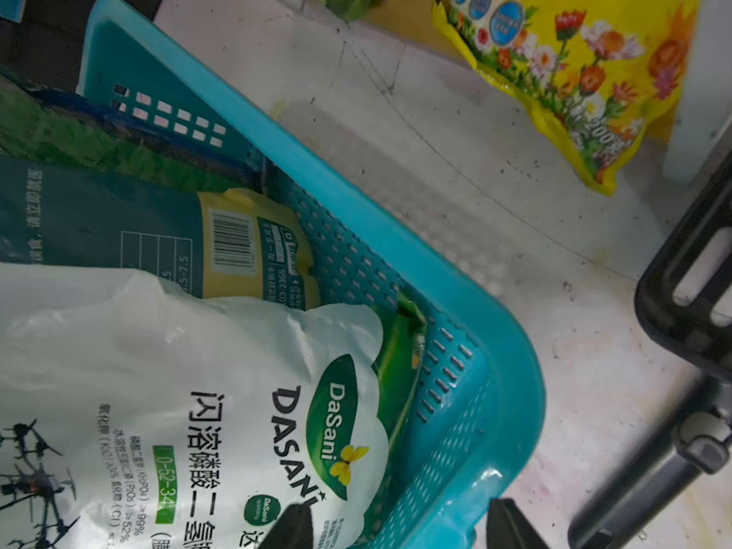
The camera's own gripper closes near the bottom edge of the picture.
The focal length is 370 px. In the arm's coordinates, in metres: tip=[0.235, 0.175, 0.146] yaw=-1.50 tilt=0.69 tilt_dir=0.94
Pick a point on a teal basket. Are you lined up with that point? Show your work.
Teal basket: pixel (450, 493)
Where the gripper would land if lowered vertically: (448, 473)
Gap right in the picture: about 0.001 m
Gap up in the picture: about -0.006 m
Picture right, in the arm's axes = (cos(yaw), sin(yaw)) = (cos(-1.50), sin(-1.50)) = (0.071, -0.997)
Picture up, in the arm's axes = (-sin(yaw), cos(yaw)) = (0.997, 0.071)
Move = gap right * picture right + gap up * picture up = 0.001 * (0.071, -0.997) + (-0.006) * (0.997, 0.071) = (-0.006, -0.001) m
Target = tip + move = (0.235, 0.175) + (-0.006, -0.001) = (0.229, 0.174) m
Distance to move = sqrt((-0.006)^2 + (-0.001)^2) = 0.006 m
Lined up (within 0.02 m)? 0.006 < 0.02, so yes
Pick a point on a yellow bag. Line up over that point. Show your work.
Yellow bag: pixel (582, 49)
Where the gripper would land if lowered vertically: (448, 473)
Gap right in the picture: about 0.031 m
Gap up in the picture: about 0.140 m
Picture right, in the arm's axes = (cos(yaw), sin(yaw)) = (cos(-1.50), sin(-1.50)) = (0.071, -0.997)
Picture up, in the arm's axes = (-sin(yaw), cos(yaw)) = (0.997, 0.071)
Move = gap right * picture right + gap up * picture up = 0.031 * (0.071, -0.997) + 0.140 * (0.997, 0.071) = (0.142, -0.021) m
Target = tip + move = (0.235, 0.175) + (0.142, -0.021) = (0.377, 0.154) m
Distance to move = sqrt(0.142^2 + (-0.021)^2) = 0.144 m
Lined up already (within 0.02 m)? 0.144 >= 0.02, so no
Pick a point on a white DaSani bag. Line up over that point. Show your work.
White DaSani bag: pixel (105, 421)
Where the gripper would land if lowered vertically: (448, 473)
Gap right in the picture: about -0.129 m
Gap up in the picture: about 0.006 m
Picture right, in the arm's axes = (cos(yaw), sin(yaw)) = (cos(-1.50), sin(-1.50)) = (0.071, -0.997)
Picture up, in the arm's axes = (-sin(yaw), cos(yaw)) = (0.997, 0.071)
Move = gap right * picture right + gap up * picture up = -0.129 * (0.071, -0.997) + 0.006 * (0.997, 0.071) = (-0.003, 0.129) m
Target = tip + move = (0.235, 0.175) + (-0.003, 0.129) = (0.232, 0.304) m
Distance to move = sqrt((-0.003)^2 + 0.129^2) = 0.129 m
Lined up already (within 0.02 m)? 0.129 >= 0.02, so no
